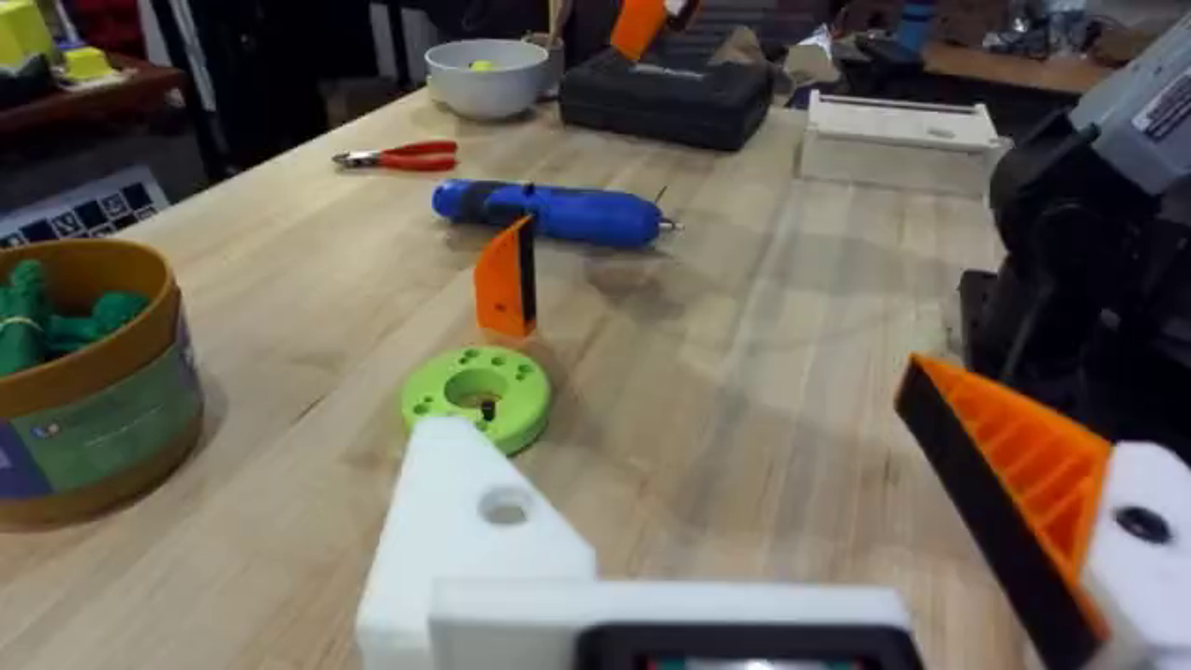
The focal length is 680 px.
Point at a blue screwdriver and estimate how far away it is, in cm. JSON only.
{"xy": [585, 214], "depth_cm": 56.9}
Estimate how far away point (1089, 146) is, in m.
0.340
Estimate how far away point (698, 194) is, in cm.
68.5
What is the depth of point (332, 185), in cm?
69.3
